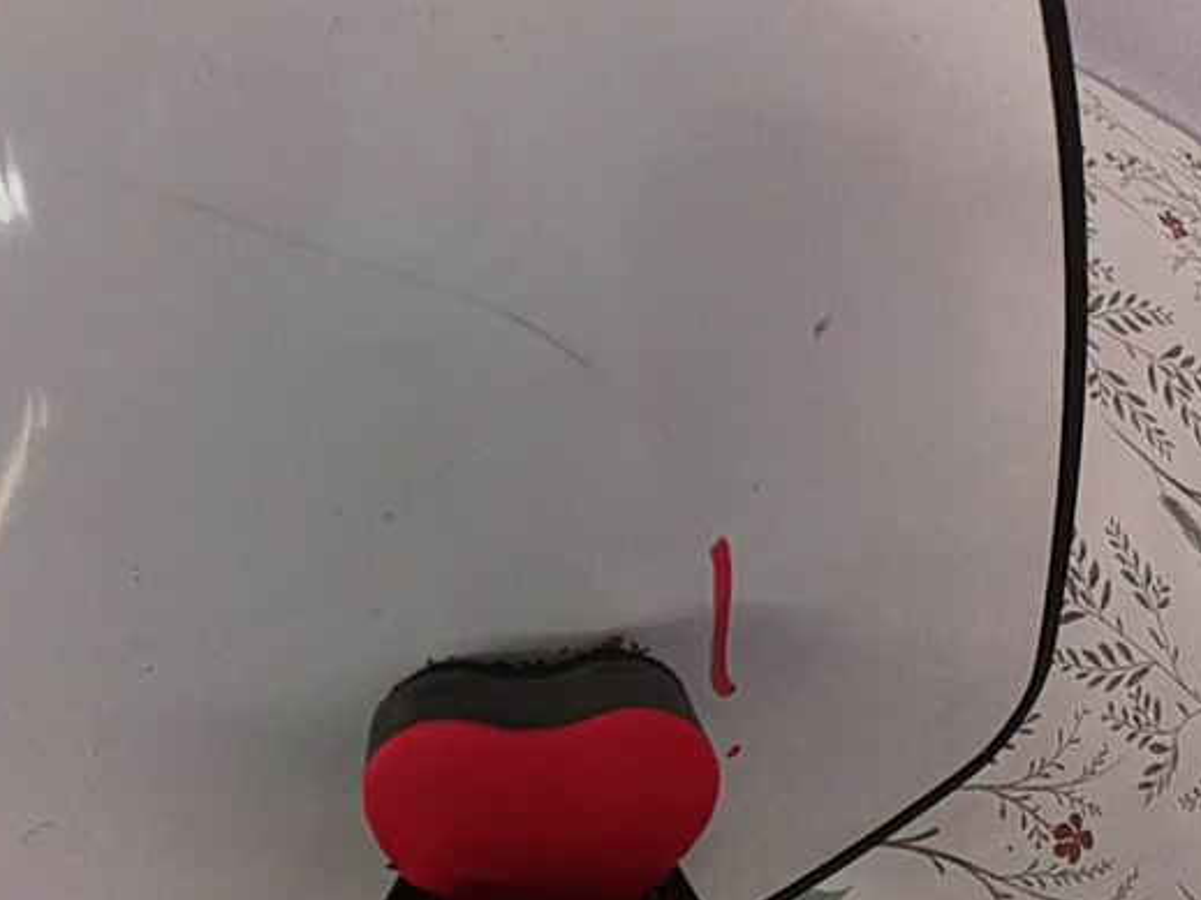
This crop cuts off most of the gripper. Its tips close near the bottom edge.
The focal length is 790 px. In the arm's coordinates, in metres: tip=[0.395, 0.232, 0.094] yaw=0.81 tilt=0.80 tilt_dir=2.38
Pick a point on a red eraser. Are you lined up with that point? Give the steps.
Red eraser: at (540, 792)
Spot straight below the gripper: (542, 877)
Offset right in the picture ≈ 0.000 m
Offset up in the picture ≈ 0.012 m
Picture right, in the arm's axes = (cos(yaw), sin(yaw)) = (cos(0.81), sin(0.81)) = (0.689, 0.724)
Picture up, in the arm's axes = (-sin(yaw), cos(yaw)) = (-0.724, 0.689)
Move = offset right * picture right + offset up * picture up = 0.000 * (0.689, 0.724) + 0.012 * (-0.724, 0.689) = (-0.009, 0.008) m
Goal = tip + move = (0.395, 0.232) + (-0.009, 0.008) = (0.386, 0.240) m
Distance to move = sqrt((-0.009)^2 + 0.008^2) = 0.012 m
Lined up (within 0.02 m)? 0.012 < 0.02, so yes
